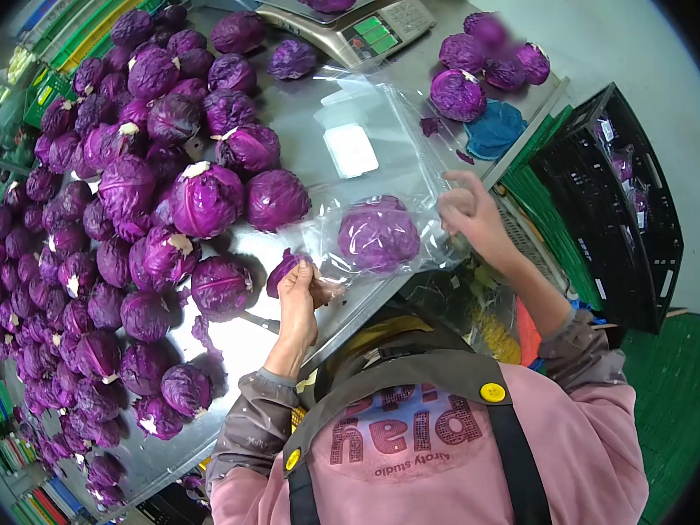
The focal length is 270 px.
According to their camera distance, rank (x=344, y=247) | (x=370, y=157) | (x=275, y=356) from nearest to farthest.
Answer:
(x=275, y=356)
(x=344, y=247)
(x=370, y=157)

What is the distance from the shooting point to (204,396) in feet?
1.297

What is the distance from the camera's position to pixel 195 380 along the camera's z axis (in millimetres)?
384

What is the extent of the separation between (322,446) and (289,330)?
0.514ft

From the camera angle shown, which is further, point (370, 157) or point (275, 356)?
point (370, 157)

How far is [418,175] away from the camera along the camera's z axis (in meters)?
0.475

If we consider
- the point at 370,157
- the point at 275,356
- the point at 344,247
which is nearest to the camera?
the point at 275,356

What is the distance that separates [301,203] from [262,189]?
0.063 meters

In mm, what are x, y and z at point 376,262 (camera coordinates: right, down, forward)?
(36, 0, 364)

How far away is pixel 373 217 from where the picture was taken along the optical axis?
35.9 centimetres

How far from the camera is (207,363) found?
0.439m

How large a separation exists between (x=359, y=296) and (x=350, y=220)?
0.482ft

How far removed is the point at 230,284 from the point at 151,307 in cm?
18.5

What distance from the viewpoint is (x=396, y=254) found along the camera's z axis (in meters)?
0.365

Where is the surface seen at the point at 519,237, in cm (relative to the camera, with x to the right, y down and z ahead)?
(60.7, -9.0, 81.7)

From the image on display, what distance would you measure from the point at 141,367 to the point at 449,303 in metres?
1.258

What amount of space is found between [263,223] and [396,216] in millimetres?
193

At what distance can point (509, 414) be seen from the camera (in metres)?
0.168

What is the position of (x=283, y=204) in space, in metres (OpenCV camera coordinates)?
(-0.094, -0.083, 0.371)

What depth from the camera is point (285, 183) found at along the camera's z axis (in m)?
0.368

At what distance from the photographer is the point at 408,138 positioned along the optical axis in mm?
475

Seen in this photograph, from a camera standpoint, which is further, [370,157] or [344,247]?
[370,157]
